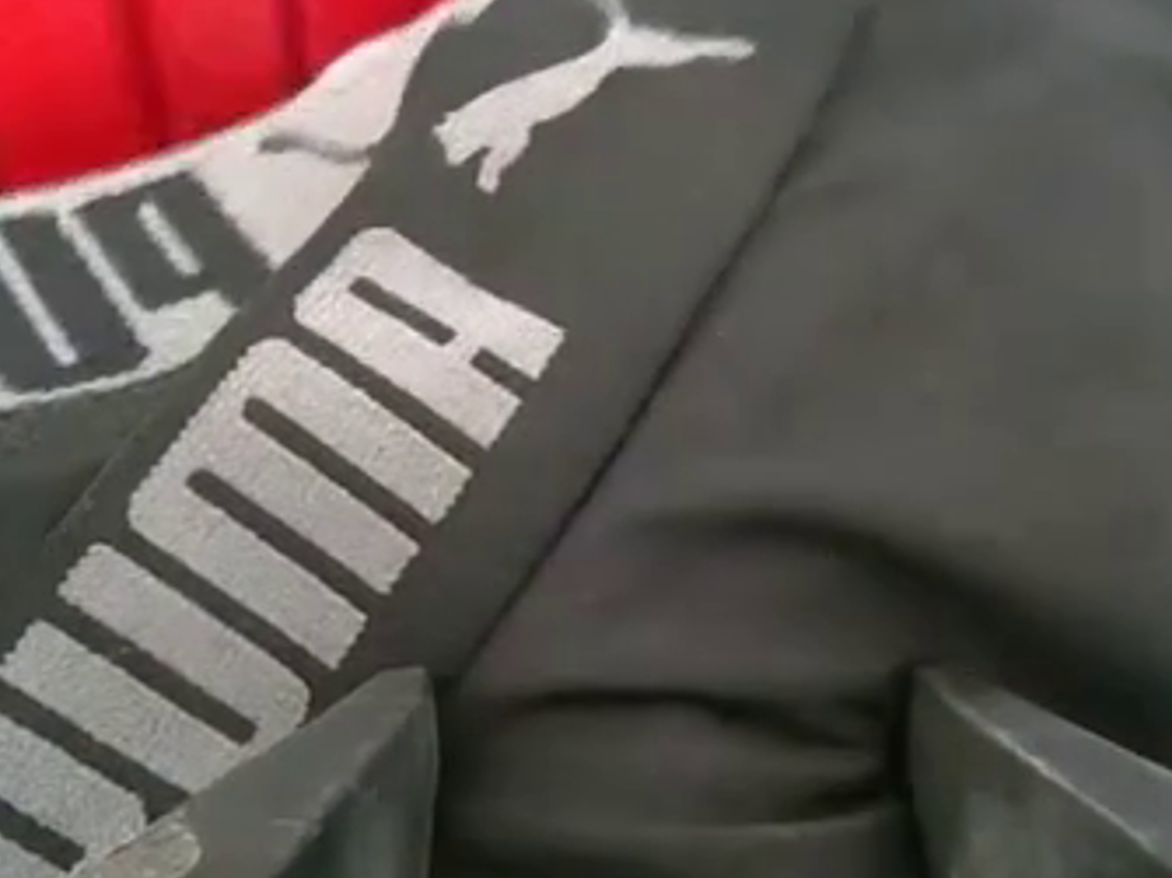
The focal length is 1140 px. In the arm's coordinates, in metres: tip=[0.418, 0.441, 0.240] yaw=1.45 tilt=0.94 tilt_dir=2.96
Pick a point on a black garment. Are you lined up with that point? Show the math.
Black garment: at (900, 414)
Going straight down, the gripper lands at: (664, 726)
Gap right in the image ≈ 0.025 m
Gap up in the image ≈ 0.030 m
Image right, in the arm's axes = (cos(yaw), sin(yaw)) = (cos(1.45), sin(1.45)) = (0.121, 0.993)
Image up, in the arm's axes = (-sin(yaw), cos(yaw)) = (-0.993, 0.121)
Move = gap right · image right + gap up · image up = 0.025 · (0.121, 0.993) + 0.030 · (-0.993, 0.121) = (-0.027, 0.028) m
Target = tip + move = (0.418, 0.441) + (-0.027, 0.028) = (0.391, 0.469) m
Length of the move = √((-0.027)² + 0.028²) = 0.039 m
Lined up (within 0.02 m)? 0.039 ≥ 0.02, so no
